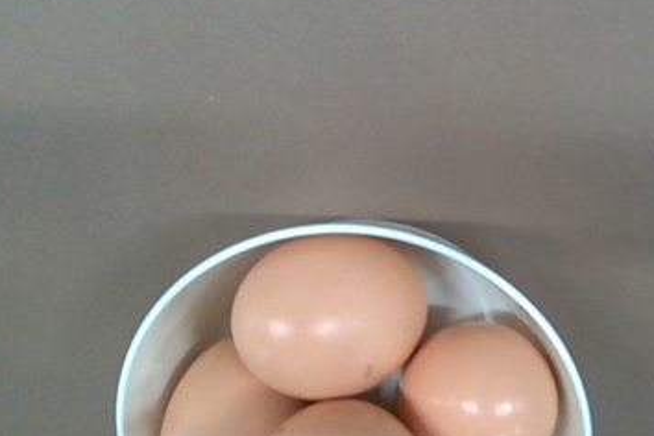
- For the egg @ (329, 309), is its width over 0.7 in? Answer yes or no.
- Yes
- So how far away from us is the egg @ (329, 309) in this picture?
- 6.4 in
